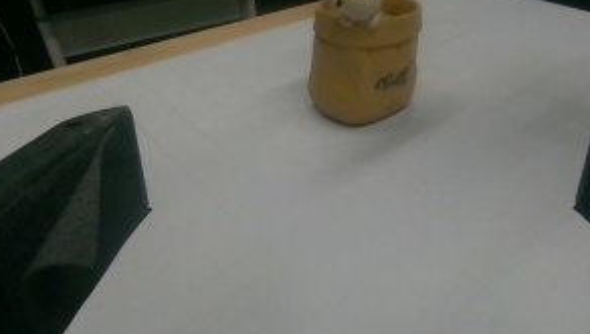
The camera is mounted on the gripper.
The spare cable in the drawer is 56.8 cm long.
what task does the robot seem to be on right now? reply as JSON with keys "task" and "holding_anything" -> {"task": "probably approaching an item on the table to pick it up", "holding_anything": false}
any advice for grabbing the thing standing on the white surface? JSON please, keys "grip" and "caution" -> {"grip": "open the jaws wide and close on both sides of the body, below the rim", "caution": "squeeze gently and keep clear of the small pale figure at the top, it could be fragile"}
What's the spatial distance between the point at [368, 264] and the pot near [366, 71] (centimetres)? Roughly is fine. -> approx 17 centimetres
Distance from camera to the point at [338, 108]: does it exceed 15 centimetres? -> yes
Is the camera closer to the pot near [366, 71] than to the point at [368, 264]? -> no
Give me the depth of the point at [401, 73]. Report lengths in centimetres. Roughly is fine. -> I'd estimate 36 centimetres.
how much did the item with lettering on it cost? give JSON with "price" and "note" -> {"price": null, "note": "can't tell the price from a photo"}
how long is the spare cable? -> 56.8 cm
